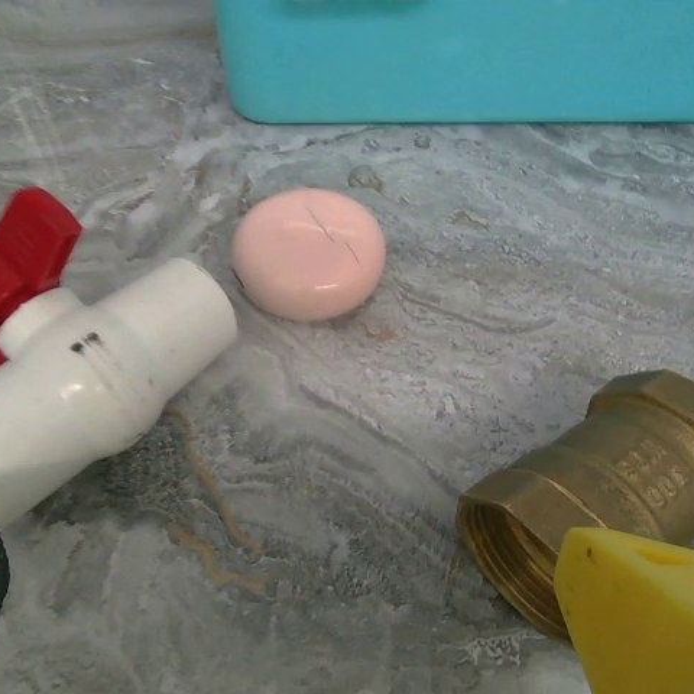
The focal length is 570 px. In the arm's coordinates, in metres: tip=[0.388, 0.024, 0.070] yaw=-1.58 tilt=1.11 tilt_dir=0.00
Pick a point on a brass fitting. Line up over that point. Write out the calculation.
Brass fitting: at (636, 469)
Going straight down, the gripper lands at: (280, 627)
Gap right in the picture ≈ 0.074 m
Gap up in the picture ≈ 0.022 m
Picture right, in the arm's axes = (cos(yaw), sin(yaw)) = (cos(-1.58), sin(-1.58)) = (-0.009, -1.000)
Picture up, in the arm's axes = (-sin(yaw), cos(yaw)) = (1.000, -0.009)
Move = gap right · picture right + gap up · picture up = 0.074 · (-0.009, -1.000) + 0.022 · (1.000, -0.009) = (0.021, -0.074) m
New position = tip + move = (0.388, 0.024) + (0.021, -0.074) = (0.409, -0.050) m
Length of the move = √(0.021² + (-0.074)²) = 0.077 m
Already lined up (within 0.02 m)? 0.077 ≥ 0.02, so no
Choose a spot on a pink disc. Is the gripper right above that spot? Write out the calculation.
Pink disc: at (308, 246)
Going straight down, the gripper lands at: (280, 627)
Gap right in the picture ≈ 0.010 m
Gap up in the picture ≈ 0.103 m
Picture right, in the arm's axes = (cos(yaw), sin(yaw)) = (cos(-1.58), sin(-1.58)) = (-0.009, -1.000)
Picture up, in the arm's axes = (-sin(yaw), cos(yaw)) = (1.000, -0.009)
Move = gap right · picture right + gap up · picture up = 0.010 · (-0.009, -1.000) + 0.103 · (1.000, -0.009) = (0.103, -0.011) m
New position = tip + move = (0.388, 0.024) + (0.103, -0.011) = (0.491, 0.013) m
Length of the move = √(0.103² + (-0.011)²) = 0.104 m
Lined up (within 0.02 m)? 0.104 ≥ 0.02, so no
